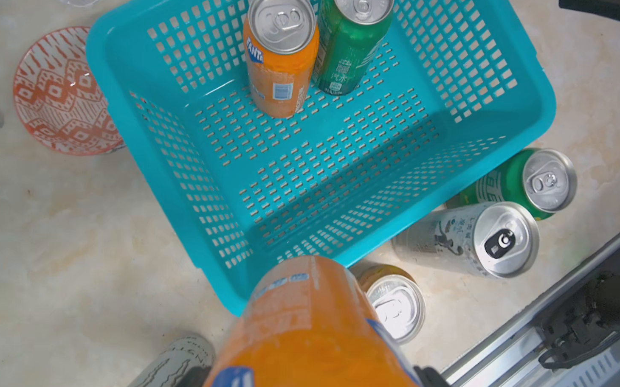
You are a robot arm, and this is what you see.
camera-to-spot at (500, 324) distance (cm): 35.7
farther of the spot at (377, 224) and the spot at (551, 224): spot at (551, 224)
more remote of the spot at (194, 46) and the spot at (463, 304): spot at (463, 304)
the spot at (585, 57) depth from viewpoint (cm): 42.1
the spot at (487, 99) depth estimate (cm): 32.4
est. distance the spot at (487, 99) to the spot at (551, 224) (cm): 19.2
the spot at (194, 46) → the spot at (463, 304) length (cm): 40.7
